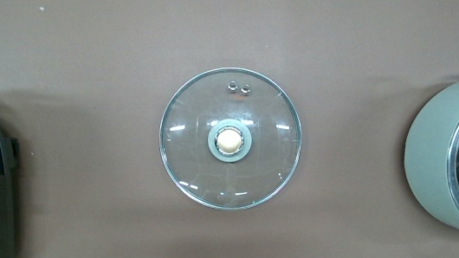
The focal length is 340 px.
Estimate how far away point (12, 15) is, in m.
0.560
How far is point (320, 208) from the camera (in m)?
0.579
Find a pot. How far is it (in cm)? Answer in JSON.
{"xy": [436, 168], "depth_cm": 46.8}
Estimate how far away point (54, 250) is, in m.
0.602
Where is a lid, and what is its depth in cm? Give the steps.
Location: (230, 139)
Opposite edges: (230, 67), (230, 209)
Apparent size = 209 − 67 = 142 px
Physical size ≈ 23.9 cm
Distance from the camera = focal length × physical size ÷ apparent size = 340 × 23.9 ÷ 142 = 57.2 cm
